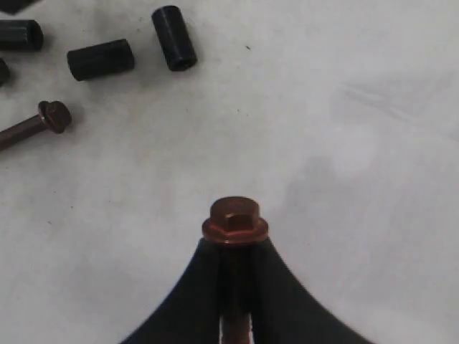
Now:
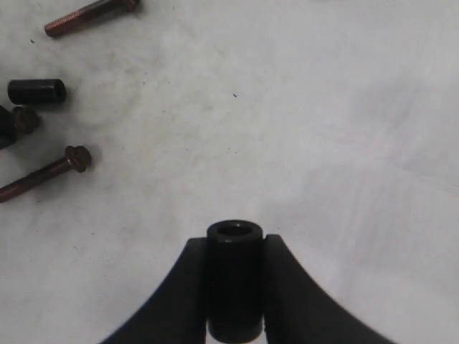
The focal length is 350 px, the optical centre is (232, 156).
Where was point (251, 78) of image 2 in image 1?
[266, 27]
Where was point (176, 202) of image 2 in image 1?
[173, 172]
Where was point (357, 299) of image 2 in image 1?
[389, 292]
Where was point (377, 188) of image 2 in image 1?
[414, 160]
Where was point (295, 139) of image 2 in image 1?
[316, 100]
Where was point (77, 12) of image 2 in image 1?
out of view
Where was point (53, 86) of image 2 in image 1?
[26, 28]
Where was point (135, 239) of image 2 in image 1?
[123, 215]
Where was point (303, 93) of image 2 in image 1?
[328, 46]
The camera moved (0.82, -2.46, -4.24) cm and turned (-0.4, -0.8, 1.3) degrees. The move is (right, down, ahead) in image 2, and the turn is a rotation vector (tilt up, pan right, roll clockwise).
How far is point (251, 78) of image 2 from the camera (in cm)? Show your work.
Same point in image 1: (266, 27)
Lens distortion: small
With the camera's turn undone = (266, 27) rotated by (0.4, 0.8, -1.3) degrees = (268, 23)
Disparity in y = 23 - 78 = -55 px
Pixels from centre = 23 - 156 = -133 px
Depth = (focal length × move down - pixels from centre × move ahead) / disparity = (350 × (-2.46) - (-133) × (-4.24)) / (-55) = (-861 - 563.92) / (-55) = -1424.92 / (-55) = 25.9 cm
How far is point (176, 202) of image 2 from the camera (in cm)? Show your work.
Same point in image 1: (173, 172)
Lens distortion: small
With the camera's turn undone = (173, 172) rotated by (0.4, 0.8, -1.3) degrees = (178, 171)
Disparity in y = 171 - 202 = -31 px
Pixels from centre = 171 - 156 = 15 px
Depth = (focal length × move down - pixels from centre × move ahead) / disparity = (350 × (-2.46) - 15 × (-4.24)) / (-31) = (-861 - (-63.6)) / (-31) = -797.4 / (-31) = 25.7 cm
